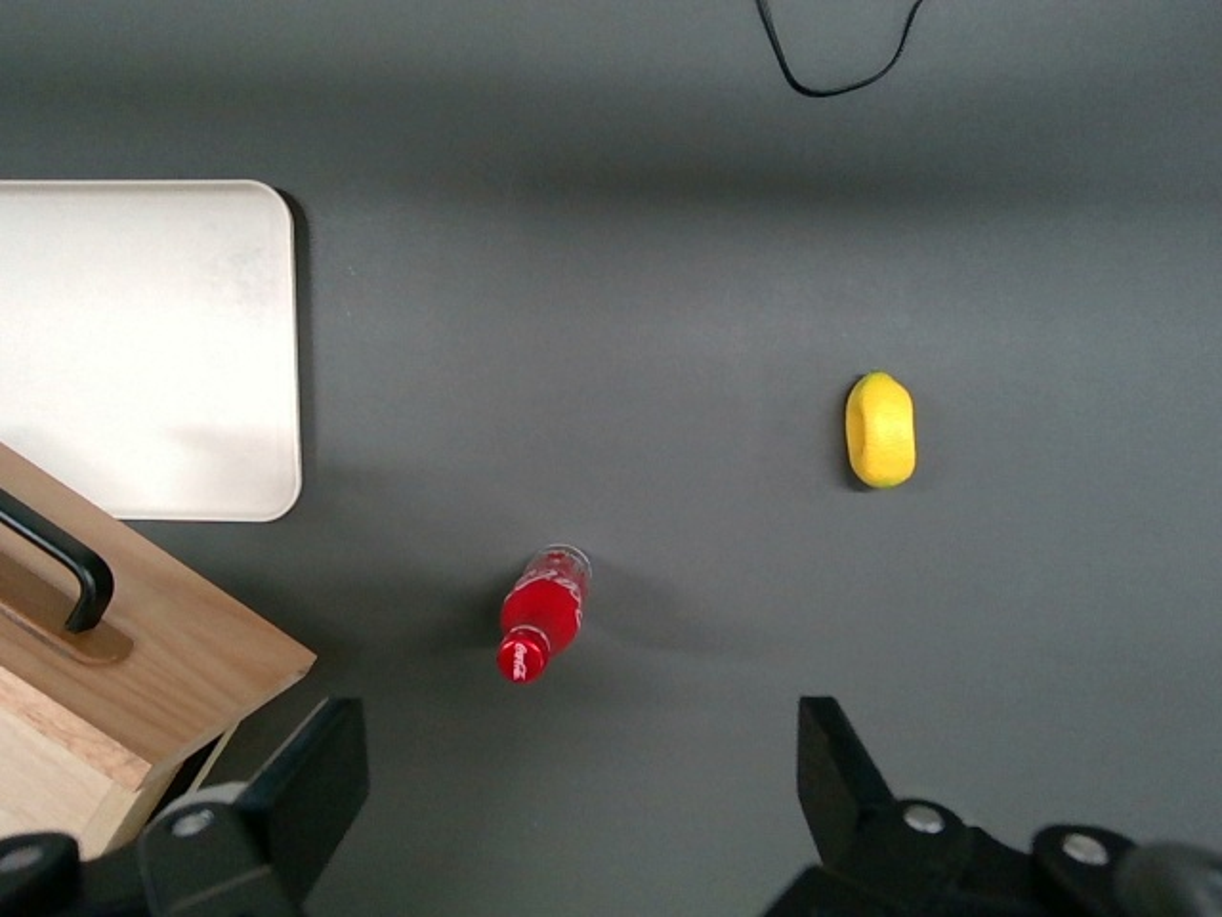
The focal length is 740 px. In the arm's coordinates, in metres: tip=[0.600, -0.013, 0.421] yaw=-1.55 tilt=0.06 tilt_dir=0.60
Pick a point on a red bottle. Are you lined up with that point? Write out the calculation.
Red bottle: at (541, 616)
Spot straight below the gripper: (628, 482)
Error right in the image: about -0.051 m
Error up in the image: about -0.066 m
Image right, in the arm's axes = (cos(yaw), sin(yaw)) = (cos(-1.55), sin(-1.55)) = (0.021, -1.000)
Image up, in the arm's axes = (-sin(yaw), cos(yaw)) = (1.000, 0.021)
Move = error right * image right + error up * image up = -0.051 * (0.021, -1.000) + (-0.066) * (1.000, 0.021) = (-0.067, 0.050) m
Goal = tip + move = (0.600, -0.013) + (-0.067, 0.050) = (0.533, 0.037) m
Distance to move = sqrt((-0.067)^2 + 0.050^2) = 0.084 m
Lined up (within 0.02 m)? 0.084 >= 0.02, so no
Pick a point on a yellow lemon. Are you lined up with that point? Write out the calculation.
Yellow lemon: at (881, 428)
Spot straight below the gripper: (628, 482)
Error right in the image: about 0.183 m
Error up in the image: about 0.041 m
Image right, in the arm's axes = (cos(yaw), sin(yaw)) = (cos(-1.55), sin(-1.55)) = (0.021, -1.000)
Image up, in the arm's axes = (-sin(yaw), cos(yaw)) = (1.000, 0.021)
Move = error right * image right + error up * image up = 0.183 * (0.021, -1.000) + 0.041 * (1.000, 0.021) = (0.045, -0.182) m
Goal = tip + move = (0.600, -0.013) + (0.045, -0.182) = (0.645, -0.195) m
Distance to move = sqrt(0.045^2 + (-0.182)^2) = 0.187 m
Lined up (within 0.02 m)? 0.187 >= 0.02, so no
